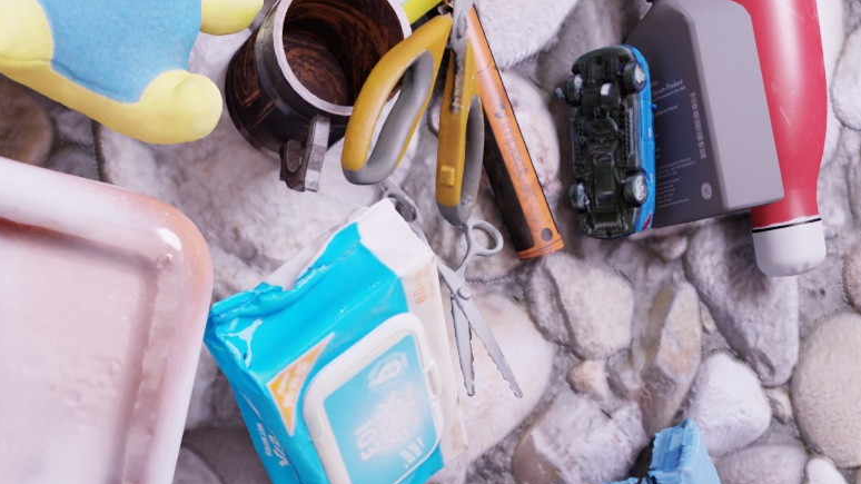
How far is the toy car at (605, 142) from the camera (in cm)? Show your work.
Endpoints: (599, 47), (621, 237)
Real size ≈ 12.2 cm
Size in pixels = sqrt((621 - 599)^2 + (237 - 47)^2) = 191 px
Focal length ≈ 1020 px
Depth = focal length * real size / size in pixels = 1020 * 12.2 / 191 = 65.2 cm
